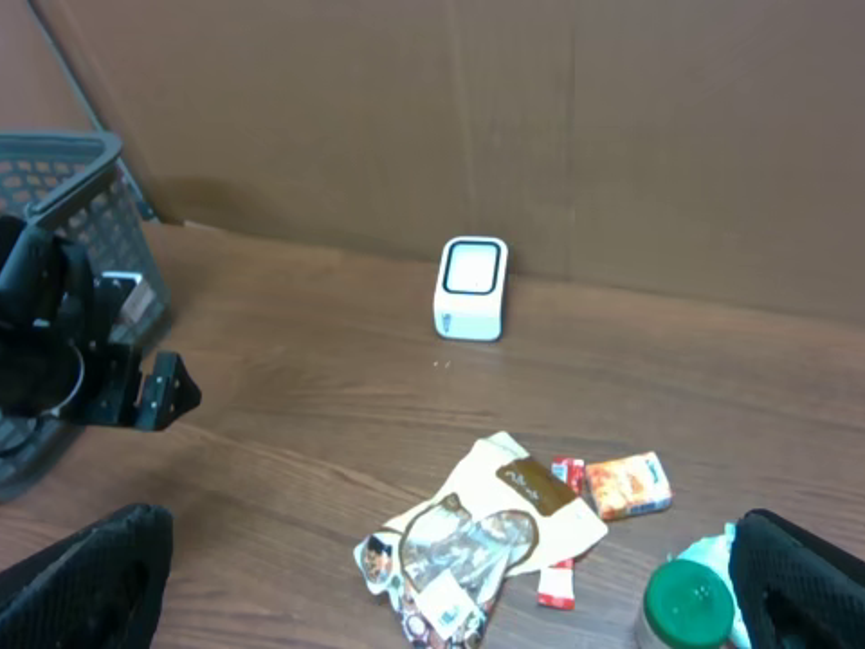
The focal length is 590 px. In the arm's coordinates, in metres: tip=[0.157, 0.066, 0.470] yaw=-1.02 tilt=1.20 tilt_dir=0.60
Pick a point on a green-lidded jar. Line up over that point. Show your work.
Green-lidded jar: pixel (689, 604)
Where the gripper would land: below the image
Offset right in the image ≈ 0.134 m
Offset up in the image ≈ 0.118 m
Image right, in the arm's axes = (cos(yaw), sin(yaw)) = (cos(-1.02), sin(-1.02)) = (0.523, -0.852)
Image up, in the arm's axes = (-sin(yaw), cos(yaw)) = (0.852, 0.523)
Move = offset right · image right + offset up · image up = 0.134 · (0.523, -0.852) + 0.118 · (0.852, 0.523) = (0.171, -0.052) m
Goal = tip + move = (0.157, 0.066) + (0.171, -0.052) = (0.328, 0.014) m
Distance to move = √(0.171² + (-0.052)²) = 0.179 m
Already lined up (within 0.02 m)? 0.179 ≥ 0.02, so no
